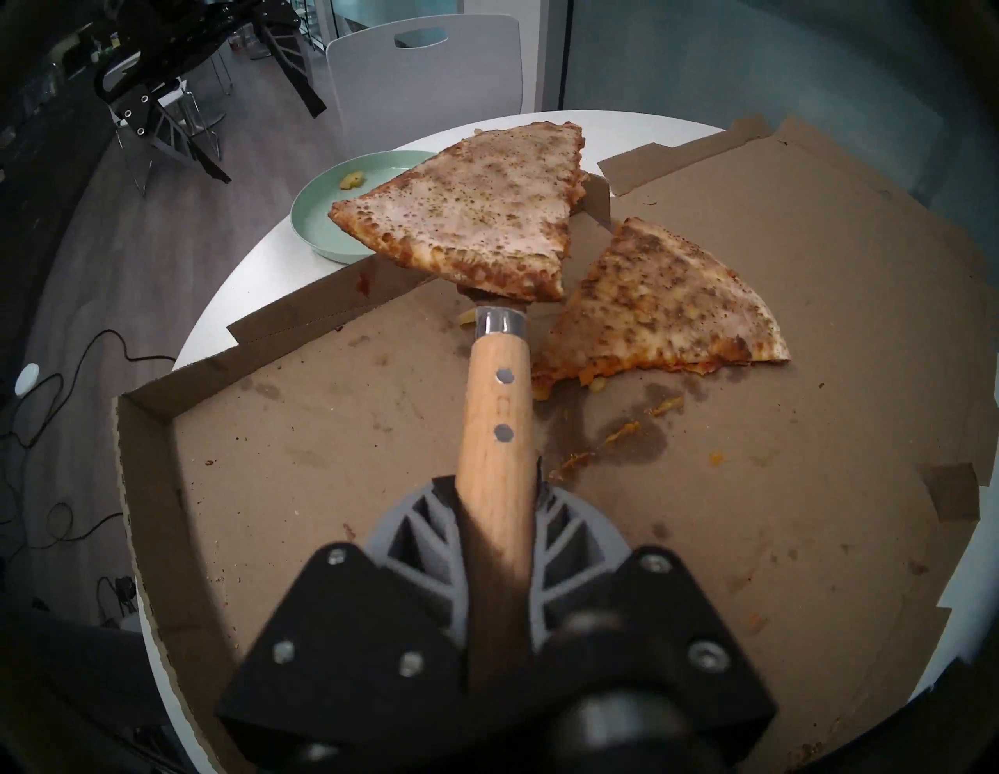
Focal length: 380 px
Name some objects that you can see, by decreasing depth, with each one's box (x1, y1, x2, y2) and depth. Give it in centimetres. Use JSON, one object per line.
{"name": "gray plastic chair", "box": [326, 14, 522, 157], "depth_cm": 75.5}
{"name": "green plate", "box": [290, 150, 436, 264], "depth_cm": 36.3}
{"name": "pizza slice", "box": [532, 218, 789, 399], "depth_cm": 28.2}
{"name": "cardboard pizza box", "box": [114, 118, 999, 772], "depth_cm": 20.8}
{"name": "pizza slice", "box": [329, 122, 585, 301], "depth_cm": 17.8}

